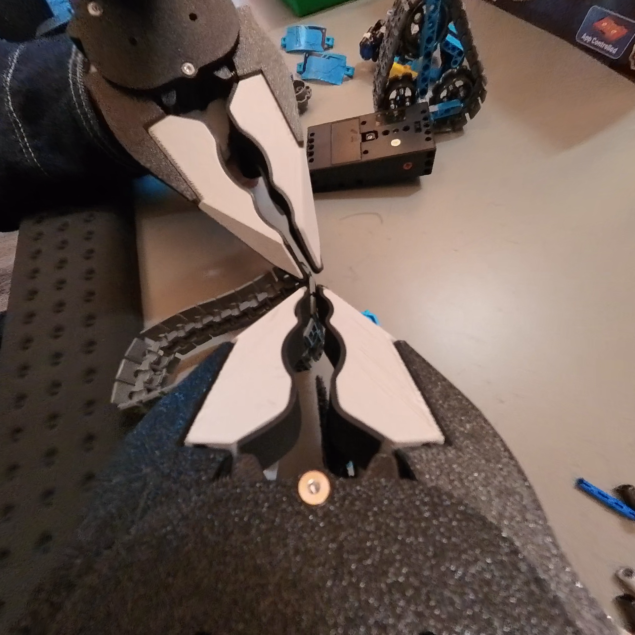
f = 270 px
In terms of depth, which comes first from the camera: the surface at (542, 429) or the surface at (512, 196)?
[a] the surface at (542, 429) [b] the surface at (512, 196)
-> a
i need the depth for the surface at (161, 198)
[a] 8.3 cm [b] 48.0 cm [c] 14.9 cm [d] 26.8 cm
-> d
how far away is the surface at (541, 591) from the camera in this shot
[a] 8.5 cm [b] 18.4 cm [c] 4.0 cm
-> c
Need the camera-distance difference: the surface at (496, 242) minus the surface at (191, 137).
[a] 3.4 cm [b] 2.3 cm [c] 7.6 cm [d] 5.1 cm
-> c
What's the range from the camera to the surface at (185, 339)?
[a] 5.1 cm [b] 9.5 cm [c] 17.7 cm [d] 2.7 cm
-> c
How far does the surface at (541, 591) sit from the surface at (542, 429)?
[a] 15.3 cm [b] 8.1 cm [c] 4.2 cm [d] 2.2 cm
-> a
